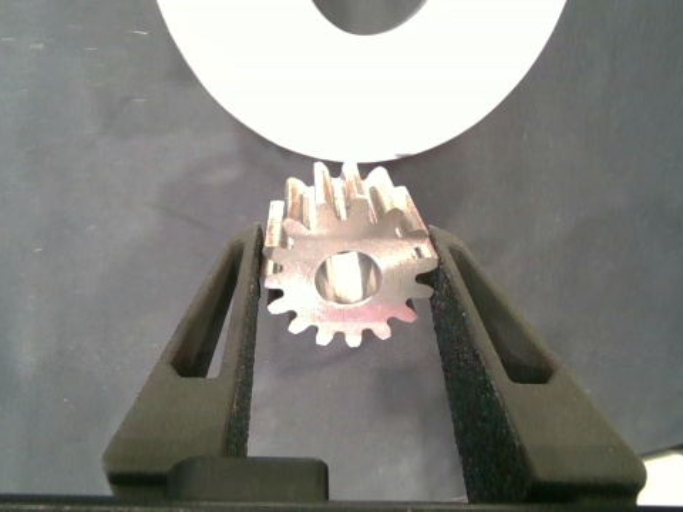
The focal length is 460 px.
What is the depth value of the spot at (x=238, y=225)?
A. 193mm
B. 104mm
A
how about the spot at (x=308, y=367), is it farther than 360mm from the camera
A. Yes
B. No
B
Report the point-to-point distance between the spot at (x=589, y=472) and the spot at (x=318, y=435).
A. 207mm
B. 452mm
A
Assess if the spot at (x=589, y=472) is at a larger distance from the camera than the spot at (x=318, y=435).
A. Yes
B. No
B
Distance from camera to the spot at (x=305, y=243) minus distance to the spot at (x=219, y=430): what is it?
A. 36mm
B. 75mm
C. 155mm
A
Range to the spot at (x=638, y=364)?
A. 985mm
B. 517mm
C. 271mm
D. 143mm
C
